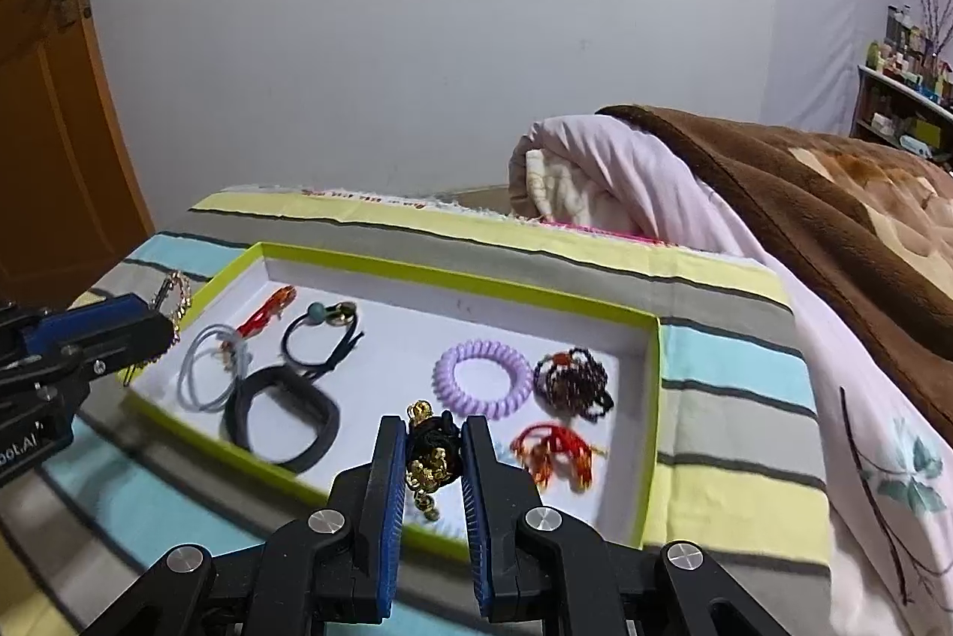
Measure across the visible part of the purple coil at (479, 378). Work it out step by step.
True span: about 5.3 cm
Edge pixels: (433, 372), (531, 385)
Span in pixels = sqrt((531 - 433)^2 + (385 - 372)^2) = 99 px
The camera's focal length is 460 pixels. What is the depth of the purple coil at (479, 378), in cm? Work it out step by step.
Distance = focal length * true span / span in pixels = 460 * 5.3 / 99 = 24.6 cm
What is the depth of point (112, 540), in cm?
17.8
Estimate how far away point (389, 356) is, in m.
0.27
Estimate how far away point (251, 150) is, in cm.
117.9
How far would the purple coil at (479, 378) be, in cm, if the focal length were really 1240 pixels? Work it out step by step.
Distance = focal length * true span / span in pixels = 1240 * 5.3 / 99 = 66.4 cm
